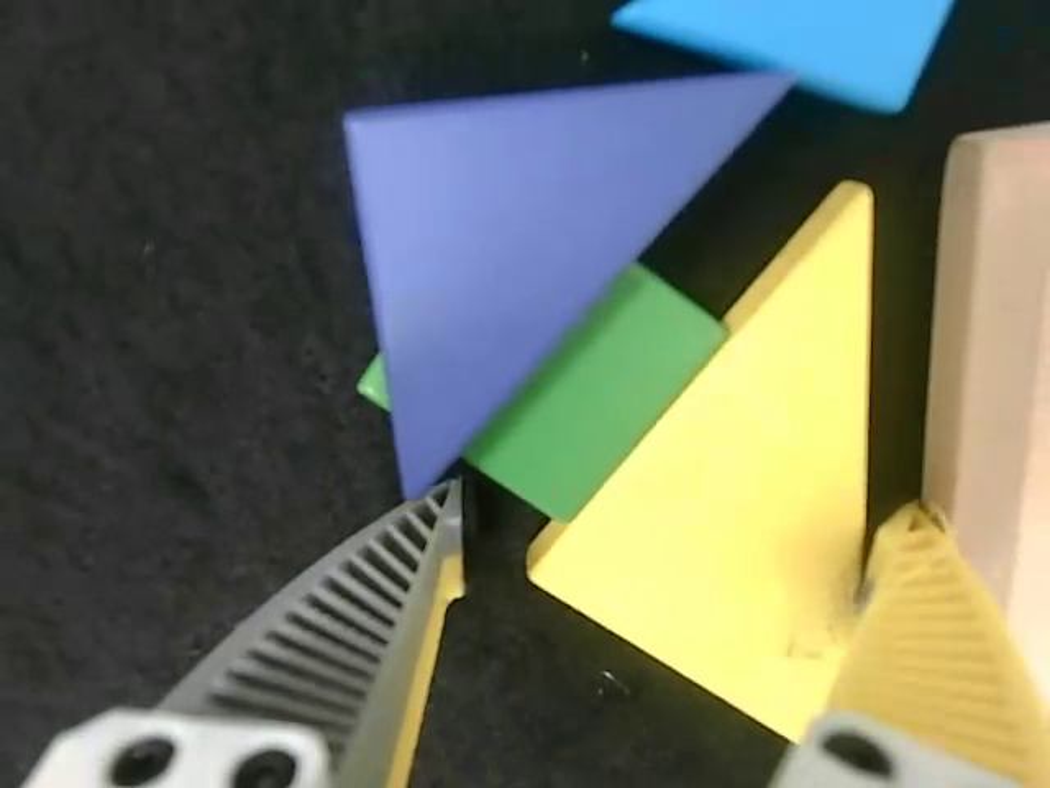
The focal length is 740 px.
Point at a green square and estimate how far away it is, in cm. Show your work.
Location: (581, 394)
Edges: (511, 492), (681, 296)
Size in pixels = sqrt((681 - 511)^2 + (492 - 296)^2) = 259 px
Real size: about 3.4 cm
Distance from the camera = focal length * real size / size in pixels = 740 * 3.4 / 259 = 9.7 cm
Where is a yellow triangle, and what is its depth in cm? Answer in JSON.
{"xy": [737, 476], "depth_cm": 10.5}
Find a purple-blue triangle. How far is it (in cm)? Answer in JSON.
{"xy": [527, 248], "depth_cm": 8.2}
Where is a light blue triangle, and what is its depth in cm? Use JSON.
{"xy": [786, 33], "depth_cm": 8.0}
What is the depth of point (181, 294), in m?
0.098
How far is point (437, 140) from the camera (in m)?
0.077
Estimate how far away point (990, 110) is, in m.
0.093
